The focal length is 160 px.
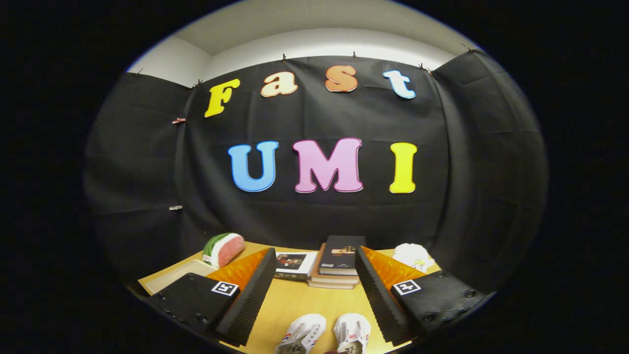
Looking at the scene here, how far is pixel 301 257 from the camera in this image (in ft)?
1.885

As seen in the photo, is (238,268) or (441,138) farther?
(441,138)

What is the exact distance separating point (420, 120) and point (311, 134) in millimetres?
741

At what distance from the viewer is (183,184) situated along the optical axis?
0.893m

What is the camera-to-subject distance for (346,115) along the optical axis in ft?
2.852

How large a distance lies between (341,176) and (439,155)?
0.699 metres

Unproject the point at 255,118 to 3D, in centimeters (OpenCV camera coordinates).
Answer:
(-41.1, -47.6, 89.9)

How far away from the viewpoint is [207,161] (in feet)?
2.939

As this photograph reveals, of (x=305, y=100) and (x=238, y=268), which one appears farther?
(x=305, y=100)

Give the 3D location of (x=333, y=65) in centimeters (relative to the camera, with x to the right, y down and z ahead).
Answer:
(10.5, -98.6, 86.1)

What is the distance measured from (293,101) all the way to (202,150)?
29.06 inches

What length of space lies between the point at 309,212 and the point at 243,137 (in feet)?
2.222

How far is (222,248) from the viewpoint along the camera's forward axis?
573mm

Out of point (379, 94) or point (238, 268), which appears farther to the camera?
point (379, 94)

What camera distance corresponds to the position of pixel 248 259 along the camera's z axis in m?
0.113

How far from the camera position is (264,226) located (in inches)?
35.95

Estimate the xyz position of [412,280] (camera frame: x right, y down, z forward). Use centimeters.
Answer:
(5.4, 6.4, 6.5)

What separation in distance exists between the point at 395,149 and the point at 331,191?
475 millimetres

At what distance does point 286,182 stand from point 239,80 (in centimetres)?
101.1

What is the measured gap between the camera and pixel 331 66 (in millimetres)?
861

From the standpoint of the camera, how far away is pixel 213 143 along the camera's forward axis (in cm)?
91.9
